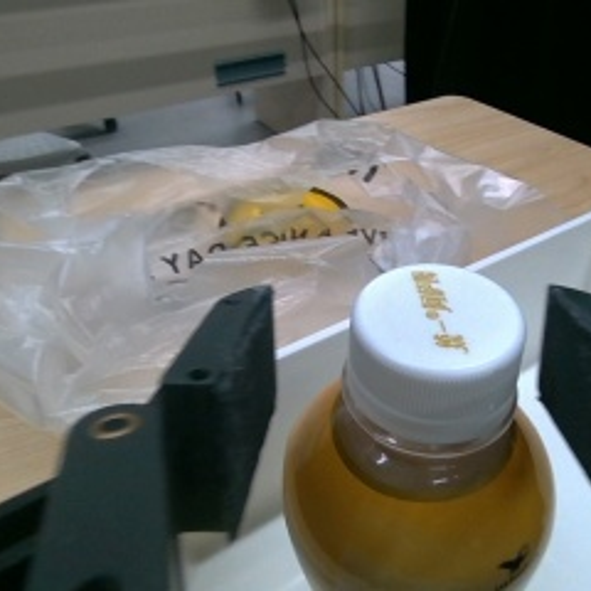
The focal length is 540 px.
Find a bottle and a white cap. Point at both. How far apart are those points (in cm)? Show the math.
Bottle: pixel (419, 501), depth ≈ 8.0 cm
White cap: pixel (437, 336), depth ≈ 7.4 cm
Difference across the image ≈ 2.5 cm
Depth difference = 8.0 - 7.4 = 0.6 cm
Straight-line distance = sqrt(difference across the image^2 + depth difference^2) = sqrt(2.5^2 + 0.6^2) = 2.6 cm
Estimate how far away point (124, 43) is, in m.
1.290
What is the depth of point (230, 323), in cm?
8.7
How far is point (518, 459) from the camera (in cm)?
8.8
